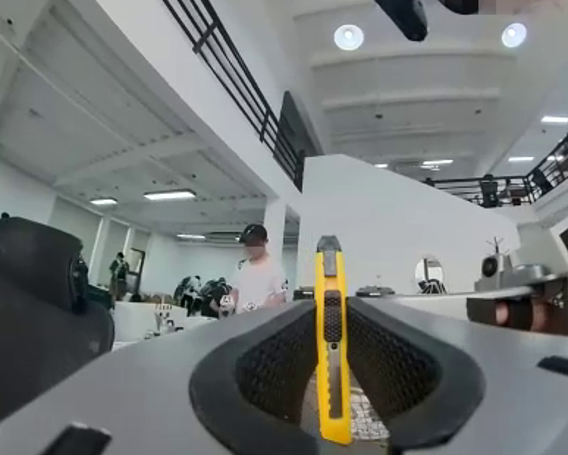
lens-to-knife at [330, 342] distance (meters) = 0.10
lens-to-point at [351, 281] distance (meters) = 3.25
further back: the point at [392, 52] or the point at [464, 124] = point at [464, 124]
depth to the point at [297, 204] (meters) = 3.99
the knife at [330, 342] distance from the point at [351, 281] (meters) = 3.39
more remote of the point at [273, 22] and the point at [247, 35] = point at [273, 22]
range to the point at [209, 184] (meters) = 3.70
